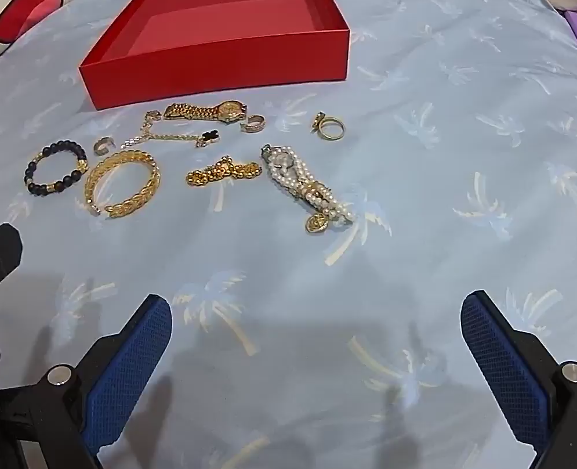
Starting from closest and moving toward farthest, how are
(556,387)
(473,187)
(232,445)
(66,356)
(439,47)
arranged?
(556,387), (232,445), (66,356), (473,187), (439,47)

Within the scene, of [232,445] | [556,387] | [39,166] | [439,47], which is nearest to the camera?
[556,387]

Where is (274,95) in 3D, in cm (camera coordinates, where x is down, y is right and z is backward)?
(-11.6, -1.3, -28.6)

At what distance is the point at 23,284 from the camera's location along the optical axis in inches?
7.60

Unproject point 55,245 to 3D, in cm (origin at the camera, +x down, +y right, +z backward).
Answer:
(1.2, -16.0, -21.0)

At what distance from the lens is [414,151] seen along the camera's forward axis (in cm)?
24.0

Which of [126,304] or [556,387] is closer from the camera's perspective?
[556,387]

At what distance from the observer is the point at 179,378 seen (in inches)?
6.37

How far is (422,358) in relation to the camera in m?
0.16

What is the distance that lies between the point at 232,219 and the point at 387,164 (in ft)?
0.36

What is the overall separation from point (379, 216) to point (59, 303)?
20.5 cm

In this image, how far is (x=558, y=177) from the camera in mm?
219

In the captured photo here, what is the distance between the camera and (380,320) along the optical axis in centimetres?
17.4

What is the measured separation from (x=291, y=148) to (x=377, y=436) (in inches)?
7.51

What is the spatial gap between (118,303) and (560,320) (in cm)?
25.4

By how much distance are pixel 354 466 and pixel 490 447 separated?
6.6cm

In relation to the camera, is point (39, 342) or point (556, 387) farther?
point (39, 342)

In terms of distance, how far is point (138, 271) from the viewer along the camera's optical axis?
19.8 cm

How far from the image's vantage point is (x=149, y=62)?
261 millimetres

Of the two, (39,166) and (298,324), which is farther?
(39,166)

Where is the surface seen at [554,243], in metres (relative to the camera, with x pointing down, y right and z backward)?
(0.010, 0.173, -0.189)

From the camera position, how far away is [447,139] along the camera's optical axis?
9.73 inches

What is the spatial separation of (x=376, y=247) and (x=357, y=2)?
0.37m
